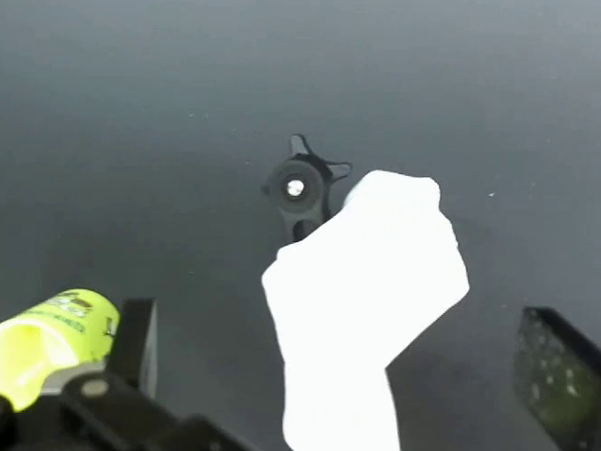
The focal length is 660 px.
is the surface at [280, 7] closer than 50 in to the camera
True or false?
Answer: True.
Give a pixel on a yellow mug, and its distance along the optical axis in inches.
Answer: [60, 333], 18.9 in
depth of the surface at [314, 271]
I need it in inches. Digits only.
Answer: 12.1
